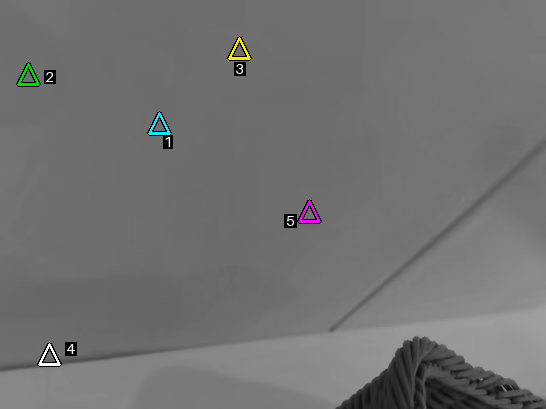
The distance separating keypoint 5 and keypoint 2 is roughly 16.1 cm.
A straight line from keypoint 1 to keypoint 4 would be 16.7 cm long.
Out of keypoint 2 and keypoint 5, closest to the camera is keypoint 2.
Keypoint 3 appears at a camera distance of 17.8 cm.
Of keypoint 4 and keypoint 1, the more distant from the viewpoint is keypoint 4.
